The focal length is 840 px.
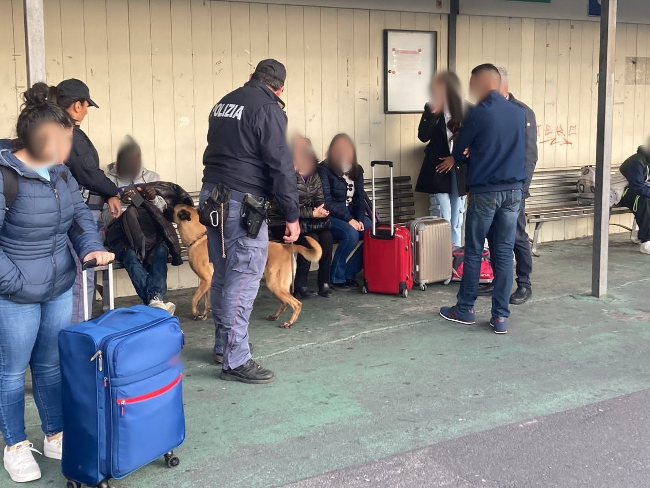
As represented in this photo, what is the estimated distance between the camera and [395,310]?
638cm

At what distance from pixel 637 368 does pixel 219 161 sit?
2.74 meters

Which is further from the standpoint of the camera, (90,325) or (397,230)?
(397,230)

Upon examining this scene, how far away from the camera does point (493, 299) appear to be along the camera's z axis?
18.7 feet

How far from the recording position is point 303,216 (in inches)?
264

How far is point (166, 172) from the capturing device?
6.99m

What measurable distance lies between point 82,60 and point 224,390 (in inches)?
125

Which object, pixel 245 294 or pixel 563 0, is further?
pixel 563 0

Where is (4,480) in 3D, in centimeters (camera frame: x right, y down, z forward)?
(-134, 99, 355)

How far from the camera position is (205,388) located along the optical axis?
15.3 ft

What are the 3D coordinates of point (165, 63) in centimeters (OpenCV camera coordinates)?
(-129, -146, 682)

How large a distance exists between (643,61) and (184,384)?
7067 millimetres

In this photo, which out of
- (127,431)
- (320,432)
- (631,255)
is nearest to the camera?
(127,431)

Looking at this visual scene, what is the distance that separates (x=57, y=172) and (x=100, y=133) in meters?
3.25

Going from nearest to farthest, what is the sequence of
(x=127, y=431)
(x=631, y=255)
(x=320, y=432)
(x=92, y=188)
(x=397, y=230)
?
1. (x=127, y=431)
2. (x=320, y=432)
3. (x=92, y=188)
4. (x=397, y=230)
5. (x=631, y=255)

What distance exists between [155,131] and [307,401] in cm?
325

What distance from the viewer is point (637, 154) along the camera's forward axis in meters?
8.75

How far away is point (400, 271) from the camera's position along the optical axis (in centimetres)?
675

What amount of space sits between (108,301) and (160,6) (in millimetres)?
2687

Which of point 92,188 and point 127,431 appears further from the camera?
point 92,188

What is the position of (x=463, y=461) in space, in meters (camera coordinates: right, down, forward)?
(0.61, 0.96, 3.68)

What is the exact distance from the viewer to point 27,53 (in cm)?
443

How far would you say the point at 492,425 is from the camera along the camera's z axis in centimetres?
409
